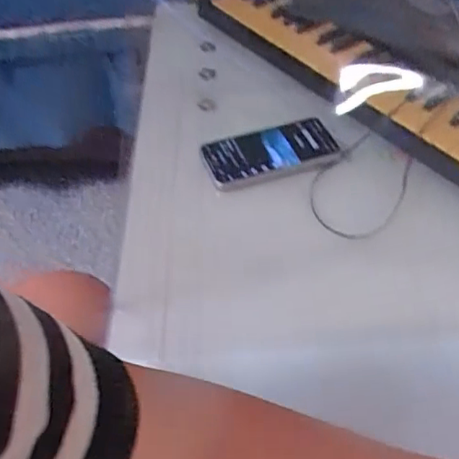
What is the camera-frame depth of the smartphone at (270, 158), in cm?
67.5
